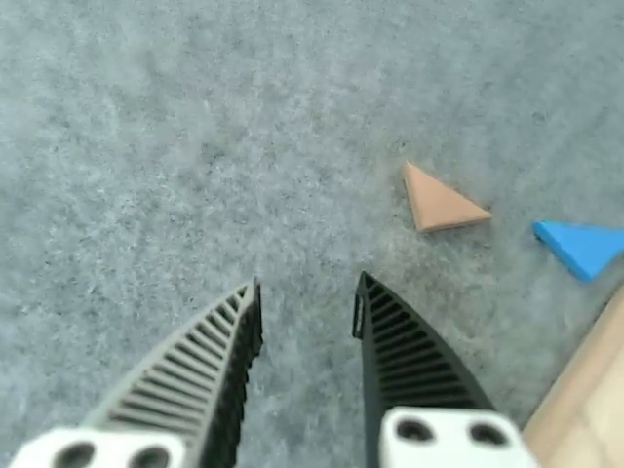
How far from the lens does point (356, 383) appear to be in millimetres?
176

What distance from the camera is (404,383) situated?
0.087m

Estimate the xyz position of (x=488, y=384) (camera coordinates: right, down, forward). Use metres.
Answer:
(0.076, 0.064, 0.185)

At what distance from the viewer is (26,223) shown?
7.17 inches

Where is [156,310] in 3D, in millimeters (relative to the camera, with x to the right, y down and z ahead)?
(-59, 31, 176)

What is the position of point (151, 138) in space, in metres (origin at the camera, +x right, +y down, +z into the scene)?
(-0.070, -0.042, 0.202)

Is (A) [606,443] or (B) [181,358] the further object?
(A) [606,443]

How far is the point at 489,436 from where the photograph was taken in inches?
2.83

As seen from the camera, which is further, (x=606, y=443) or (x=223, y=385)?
(x=606, y=443)

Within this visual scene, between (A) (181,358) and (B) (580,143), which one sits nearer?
(A) (181,358)

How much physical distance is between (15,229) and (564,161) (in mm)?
257

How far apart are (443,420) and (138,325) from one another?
0.133 metres

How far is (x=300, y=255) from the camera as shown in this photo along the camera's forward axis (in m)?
0.190

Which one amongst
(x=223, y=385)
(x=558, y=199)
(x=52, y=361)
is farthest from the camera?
(x=558, y=199)

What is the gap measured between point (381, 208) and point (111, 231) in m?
0.117

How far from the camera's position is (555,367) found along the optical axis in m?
0.191

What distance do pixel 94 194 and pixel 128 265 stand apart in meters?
0.036

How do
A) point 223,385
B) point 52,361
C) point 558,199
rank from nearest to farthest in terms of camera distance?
point 223,385 → point 52,361 → point 558,199

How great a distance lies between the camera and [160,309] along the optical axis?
17.6 centimetres

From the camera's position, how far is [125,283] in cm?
17.8

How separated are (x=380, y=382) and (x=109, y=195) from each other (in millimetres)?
148

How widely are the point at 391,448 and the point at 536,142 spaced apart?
0.688 ft

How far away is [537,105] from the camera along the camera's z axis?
23.9 cm
